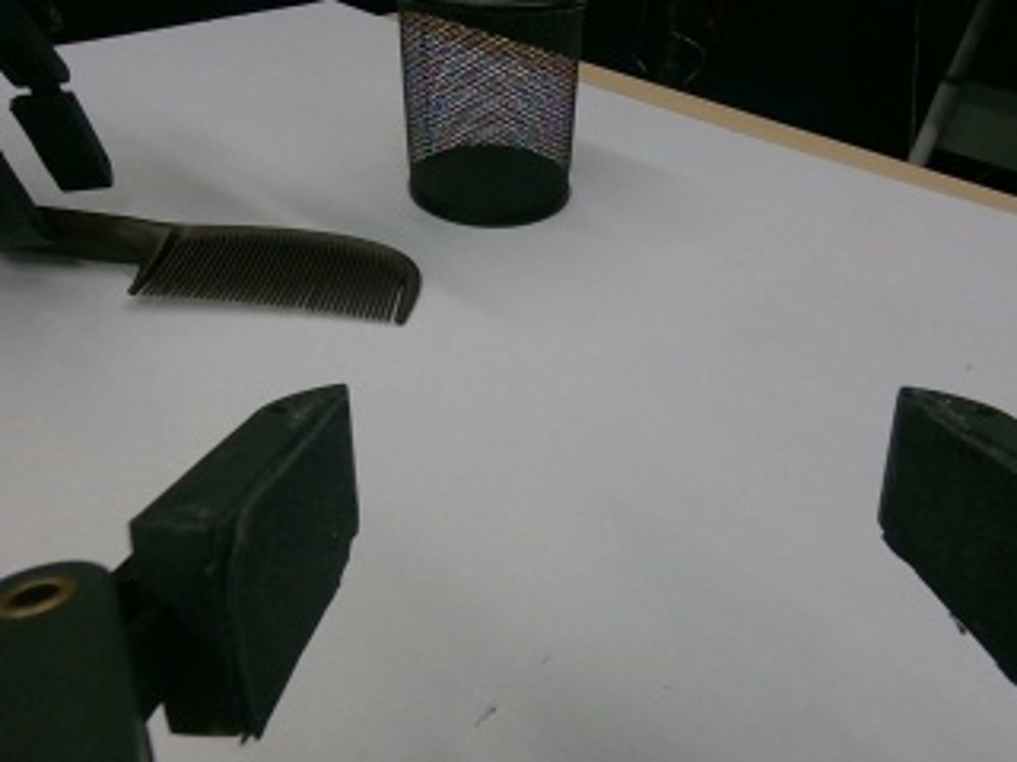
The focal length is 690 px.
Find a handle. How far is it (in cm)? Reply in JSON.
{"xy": [93, 236], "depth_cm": 27.6}
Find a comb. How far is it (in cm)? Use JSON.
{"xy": [313, 271], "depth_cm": 28.1}
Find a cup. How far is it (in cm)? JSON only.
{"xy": [491, 52], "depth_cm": 27.8}
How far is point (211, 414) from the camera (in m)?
0.23
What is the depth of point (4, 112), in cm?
38.2
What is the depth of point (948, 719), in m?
0.17
